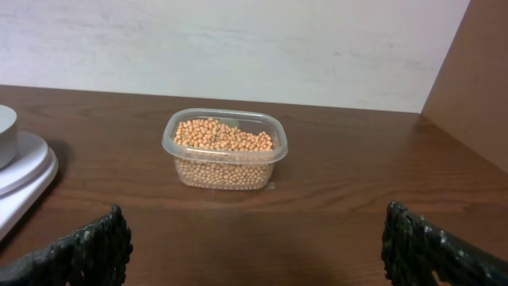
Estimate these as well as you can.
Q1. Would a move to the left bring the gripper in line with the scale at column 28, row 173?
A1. Yes

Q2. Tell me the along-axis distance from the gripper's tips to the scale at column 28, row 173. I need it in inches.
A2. Estimated 6.8 inches.

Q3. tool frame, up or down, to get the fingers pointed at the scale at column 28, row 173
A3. Shift down.

